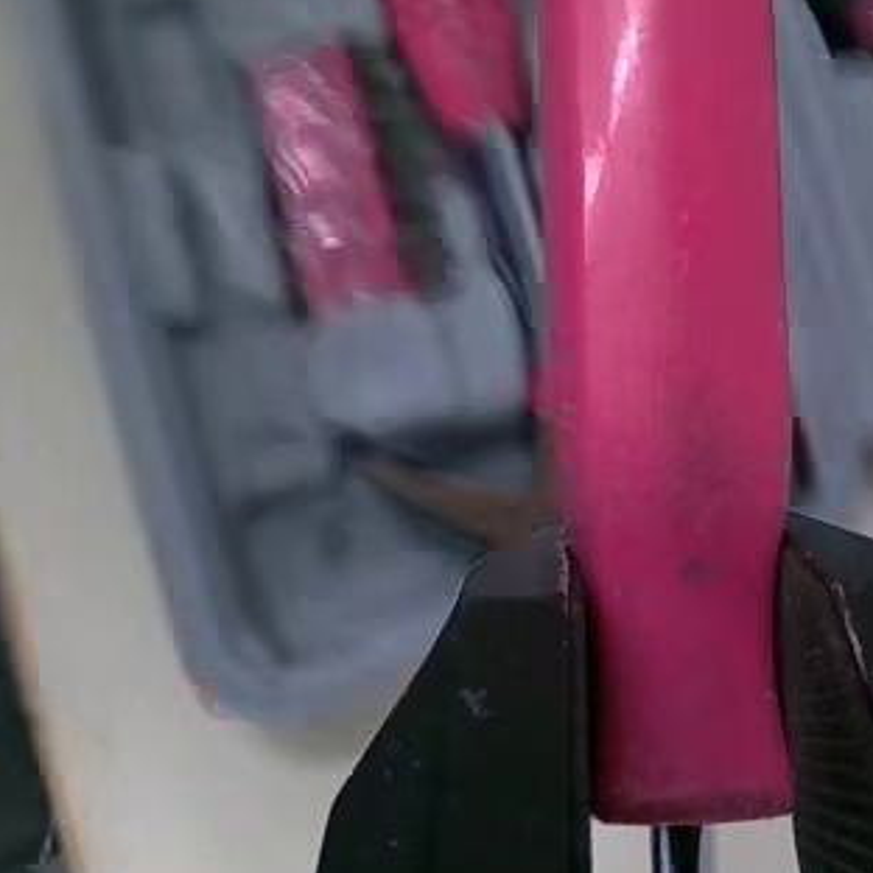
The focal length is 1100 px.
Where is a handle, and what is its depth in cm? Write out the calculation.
Pixel: (667, 376)
Opposite edges: (552, 319), (784, 310)
Apparent size = sqrt((784 - 552)**2 + (319 - 310)**2) = 232 px
Actual size ~ 1.9 cm
Distance = focal length * actual size / apparent size = 1100 * 1.9 / 232 = 9.0 cm
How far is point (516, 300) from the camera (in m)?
0.193
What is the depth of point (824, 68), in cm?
19.7
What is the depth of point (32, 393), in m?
0.201
